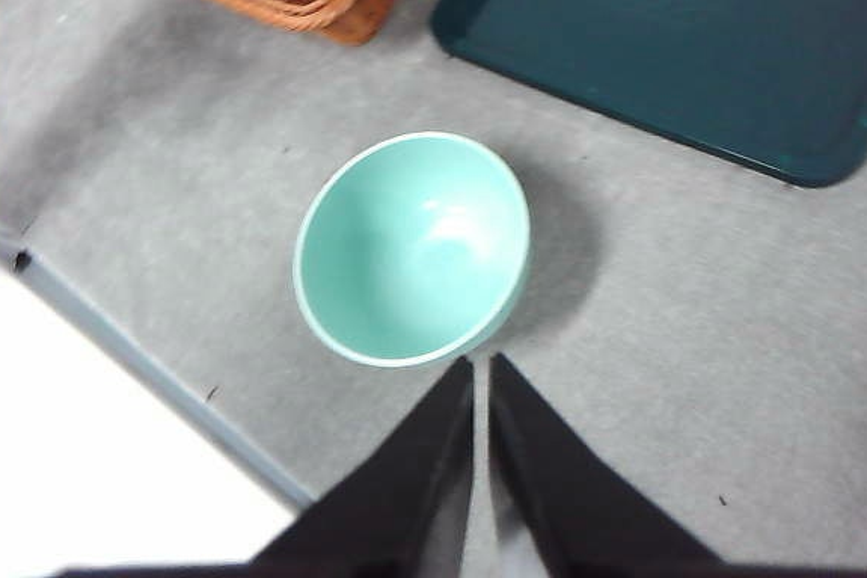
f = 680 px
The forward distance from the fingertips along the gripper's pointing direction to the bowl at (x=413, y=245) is 9.7 in.
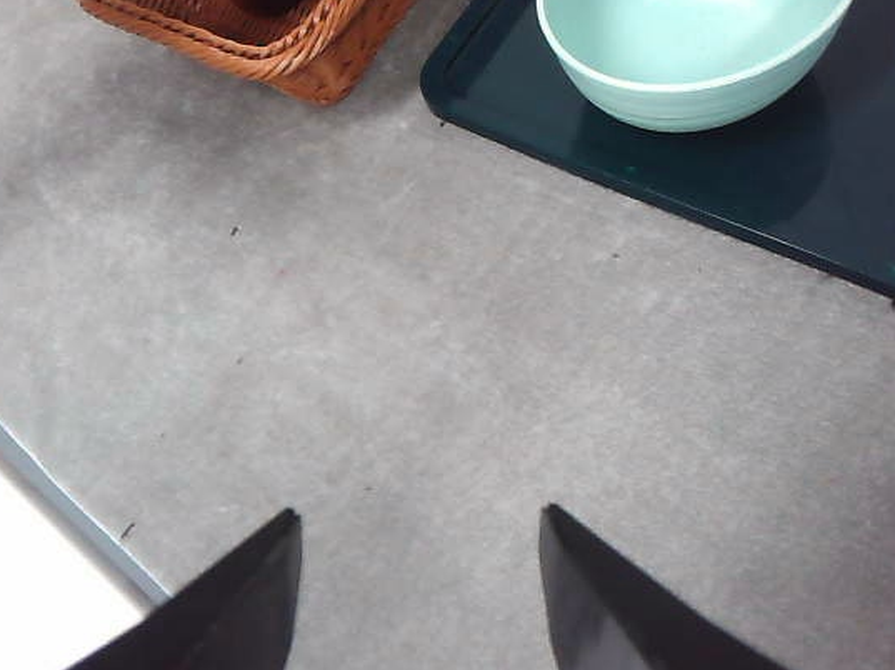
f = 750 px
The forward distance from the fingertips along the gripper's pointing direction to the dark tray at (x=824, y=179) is 7.8 in.
